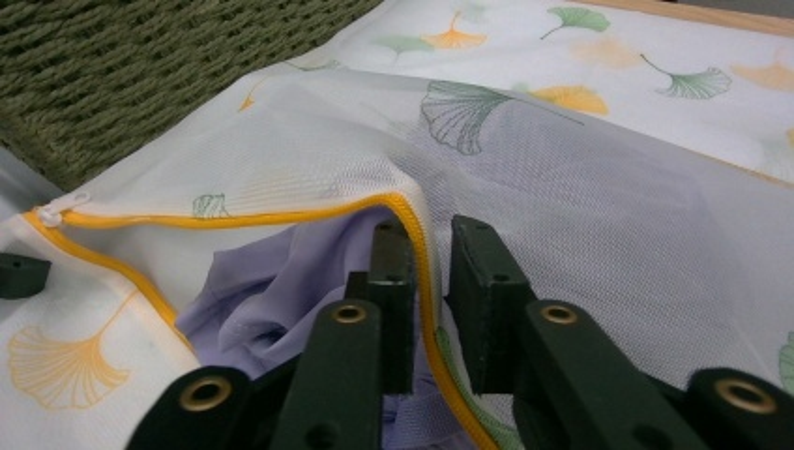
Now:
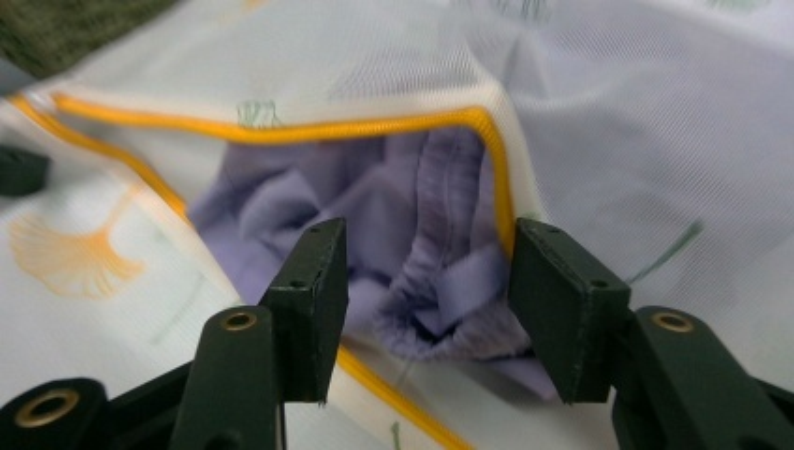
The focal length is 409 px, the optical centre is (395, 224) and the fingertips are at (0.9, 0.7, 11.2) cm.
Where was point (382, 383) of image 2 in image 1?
out of view
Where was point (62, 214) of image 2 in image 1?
[59, 322]
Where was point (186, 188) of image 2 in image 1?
[177, 299]
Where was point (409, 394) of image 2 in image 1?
out of view
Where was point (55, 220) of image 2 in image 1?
[52, 328]
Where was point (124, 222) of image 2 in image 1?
[116, 328]
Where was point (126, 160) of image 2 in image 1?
[123, 271]
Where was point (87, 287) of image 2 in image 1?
[75, 398]
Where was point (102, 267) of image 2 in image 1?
[91, 375]
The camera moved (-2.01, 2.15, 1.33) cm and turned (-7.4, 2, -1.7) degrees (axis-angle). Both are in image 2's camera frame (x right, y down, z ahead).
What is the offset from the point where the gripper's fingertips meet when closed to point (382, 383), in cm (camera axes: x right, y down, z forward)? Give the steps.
Same point in image 1: out of view, so can't triangulate
Estimated depth ≈ 13.4 cm
Right of the camera = (x - centre x) * depth / focal length = (382 - 395) * 13.4 / 409 = -0.4 cm
Down from the camera = (y - centre y) * depth / focal length = (383 - 224) * 13.4 / 409 = 5.2 cm
From the fingertips = (right, down, depth) - fingertips = (-0.4, 5.2, 13.4) - (0.9, 0.7, 11.2) = (-1.3, 4.5, 2.2) cm
Between the fingers? no
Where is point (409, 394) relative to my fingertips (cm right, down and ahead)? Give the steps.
Same point in image 1: out of view, so can't triangulate
Estimated depth ≈ 13.3 cm
Right of the camera = (x - centre x) * depth / focal length = (409 - 395) * 13.3 / 409 = 0.5 cm
Down from the camera = (y - centre y) * depth / focal length = (394 - 224) * 13.3 / 409 = 5.5 cm
From the fingertips = (right, down, depth) - fingertips = (0.5, 5.5, 13.3) - (0.9, 0.7, 11.2) = (-0.4, 4.8, 2.1) cm
Between the fingers? no
